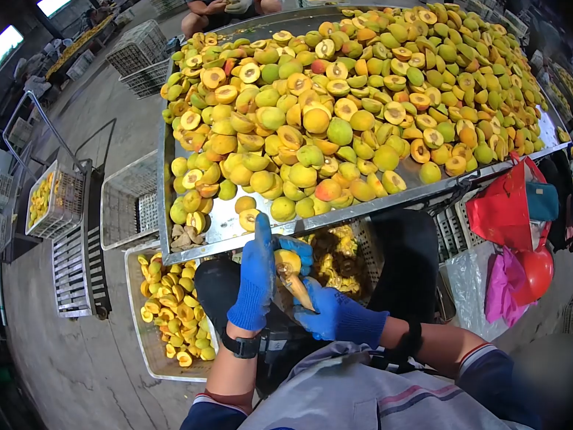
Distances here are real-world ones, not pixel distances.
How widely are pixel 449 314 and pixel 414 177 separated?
55.5 centimetres

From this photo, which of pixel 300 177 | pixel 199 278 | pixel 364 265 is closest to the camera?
pixel 199 278

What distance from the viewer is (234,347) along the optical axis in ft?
0.917

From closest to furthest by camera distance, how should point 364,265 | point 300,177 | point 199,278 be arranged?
1. point 199,278
2. point 300,177
3. point 364,265

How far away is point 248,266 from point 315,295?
4.13 inches

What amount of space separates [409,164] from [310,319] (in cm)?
51.4

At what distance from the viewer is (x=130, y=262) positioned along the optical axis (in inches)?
29.43

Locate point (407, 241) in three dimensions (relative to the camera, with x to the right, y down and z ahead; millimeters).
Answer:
(255, 55, 425)

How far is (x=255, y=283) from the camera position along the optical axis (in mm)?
287

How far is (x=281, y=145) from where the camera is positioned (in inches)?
20.53

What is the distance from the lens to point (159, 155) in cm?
60.9

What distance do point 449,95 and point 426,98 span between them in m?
0.226

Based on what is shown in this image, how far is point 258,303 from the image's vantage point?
290mm

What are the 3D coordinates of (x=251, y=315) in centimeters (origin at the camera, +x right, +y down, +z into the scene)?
(-4.8, 13.8, 28.7)

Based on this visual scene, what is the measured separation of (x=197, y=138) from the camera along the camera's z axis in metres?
0.584

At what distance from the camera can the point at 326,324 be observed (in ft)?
0.934

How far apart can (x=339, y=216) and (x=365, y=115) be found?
25.7 centimetres

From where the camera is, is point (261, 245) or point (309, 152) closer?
point (261, 245)

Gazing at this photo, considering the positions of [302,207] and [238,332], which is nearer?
[238,332]

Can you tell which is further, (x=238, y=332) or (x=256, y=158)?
(x=256, y=158)

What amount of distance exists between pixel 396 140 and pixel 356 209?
23.1 cm

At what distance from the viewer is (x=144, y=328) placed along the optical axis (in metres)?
0.694

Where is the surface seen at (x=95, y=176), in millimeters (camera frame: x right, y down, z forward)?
(-1362, -284, 1175)
